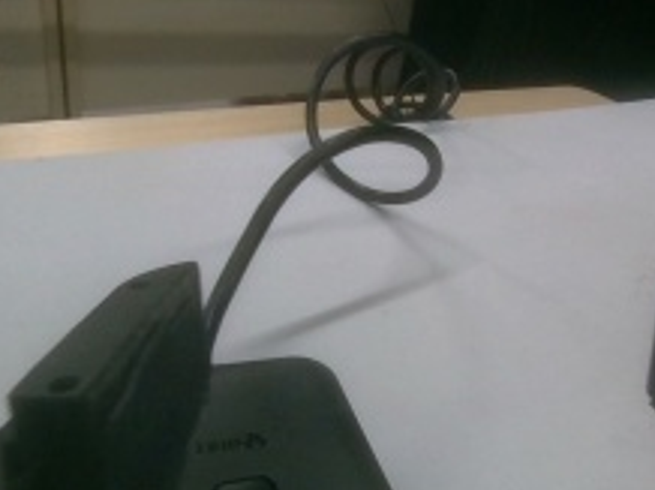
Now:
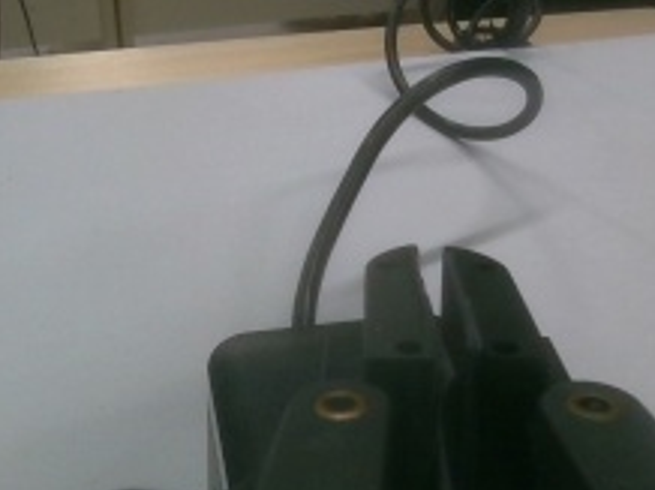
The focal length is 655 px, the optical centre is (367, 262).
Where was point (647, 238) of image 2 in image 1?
[547, 293]
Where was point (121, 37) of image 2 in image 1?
[68, 111]
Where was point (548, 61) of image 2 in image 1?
[465, 133]
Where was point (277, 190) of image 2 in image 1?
[193, 251]
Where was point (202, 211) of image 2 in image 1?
[116, 271]
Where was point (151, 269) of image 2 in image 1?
[59, 325]
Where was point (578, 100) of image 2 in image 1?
[490, 168]
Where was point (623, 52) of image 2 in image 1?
[536, 125]
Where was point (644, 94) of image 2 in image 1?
[553, 163]
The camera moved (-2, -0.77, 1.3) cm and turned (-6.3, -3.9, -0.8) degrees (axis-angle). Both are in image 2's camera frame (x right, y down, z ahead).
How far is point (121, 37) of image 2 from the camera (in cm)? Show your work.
In image 1: (68, 111)
Lens distortion: small
Corrected for the turn = (68, 111) rotated by (6.3, 3.9, 0.8) degrees = (114, 34)
Shift in x = 114 − 121 = -7 px, too small to triangulate
Estimated depth ≈ 137.6 cm
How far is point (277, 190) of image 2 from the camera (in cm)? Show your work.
In image 1: (193, 251)
Lens distortion: small
Corrected for the turn = (193, 251) rotated by (6.3, 3.9, 0.8) degrees = (239, 177)
Shift in x = 239 − 277 = -38 px
Pixels from centre = 239 − 367 = -128 px
Depth = (focal length × move right − pixels from centre × move ahead) / shift = (655 × (-2) − (-128) × 1.3) / (-38) = (-1310 − (-166.4)) / (-38) = -1143.6 / (-38) = 30.1 cm
